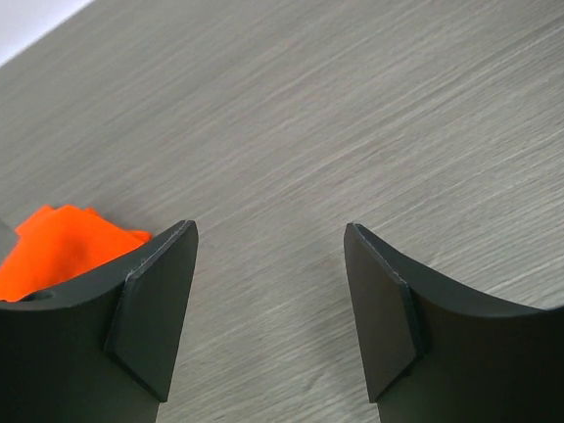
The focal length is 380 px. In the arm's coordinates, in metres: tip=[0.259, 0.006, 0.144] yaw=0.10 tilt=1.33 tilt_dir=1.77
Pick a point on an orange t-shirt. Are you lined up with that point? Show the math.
Orange t-shirt: at (59, 247)
Where the gripper would land if lowered vertically: (346, 290)
Offset right in the image ≈ -0.219 m
Offset up in the image ≈ 0.039 m
Image right, in the arm's axes = (cos(yaw), sin(yaw)) = (cos(0.10), sin(0.10)) = (0.995, 0.100)
Image up, in the arm's axes = (-sin(yaw), cos(yaw)) = (-0.100, 0.995)
Move = offset right * image right + offset up * image up = -0.219 * (0.995, 0.100) + 0.039 * (-0.100, 0.995) = (-0.222, 0.017) m
Goal = tip + move = (0.259, 0.006) + (-0.222, 0.017) = (0.037, 0.023) m
Length of the move = sqrt((-0.222)^2 + 0.017^2) = 0.223 m
Lined up (within 0.02 m)? 0.223 >= 0.02, so no
